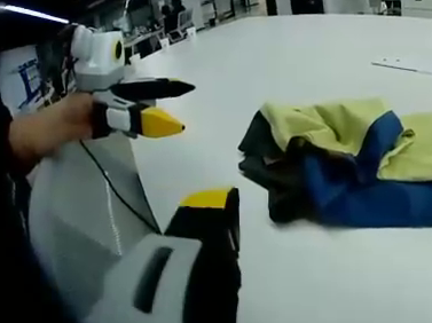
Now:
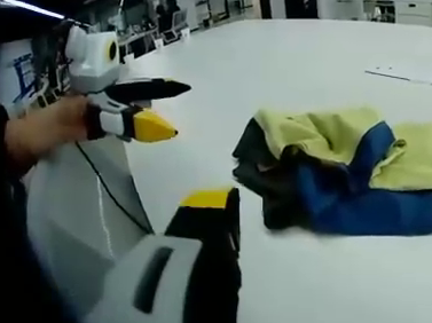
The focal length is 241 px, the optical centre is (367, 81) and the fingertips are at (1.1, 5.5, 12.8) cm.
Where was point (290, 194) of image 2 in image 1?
[297, 186]
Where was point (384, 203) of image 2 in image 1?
[393, 194]
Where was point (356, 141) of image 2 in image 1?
[364, 131]
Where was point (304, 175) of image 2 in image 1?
[310, 167]
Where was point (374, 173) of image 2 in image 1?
[382, 164]
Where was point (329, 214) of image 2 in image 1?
[337, 205]
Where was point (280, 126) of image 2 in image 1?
[286, 118]
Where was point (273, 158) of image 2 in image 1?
[279, 151]
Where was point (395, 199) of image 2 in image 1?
[404, 190]
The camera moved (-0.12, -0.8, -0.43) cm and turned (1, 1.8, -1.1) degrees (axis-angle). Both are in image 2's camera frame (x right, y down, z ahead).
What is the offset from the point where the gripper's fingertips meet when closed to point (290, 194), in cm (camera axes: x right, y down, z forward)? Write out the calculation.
Same point in image 1: (297, 186)
Lens distortion: too large to triangulate
Depth ≈ 24.1 cm
Right of the camera ≈ -8.6 cm
Down from the camera ≈ 12.6 cm
From the fingertips = (right, down, depth) − fingertips = (-8.6, 12.6, 24.1) − (1.1, 5.5, 12.8) = (-9.7, 7.1, 11.3) cm
If I closed now, would that point be between the fingertips? no
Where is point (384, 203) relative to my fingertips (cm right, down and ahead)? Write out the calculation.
Same point in image 1: (393, 194)
Lens distortion: too large to triangulate
Depth ≈ 24.4 cm
Right of the camera ≈ 1.9 cm
Down from the camera ≈ 13.5 cm
From the fingertips = (right, down, depth) − fingertips = (1.9, 13.5, 24.4) − (1.1, 5.5, 12.8) = (0.8, 8.0, 11.6) cm
If I closed now, would that point be between the fingertips? no
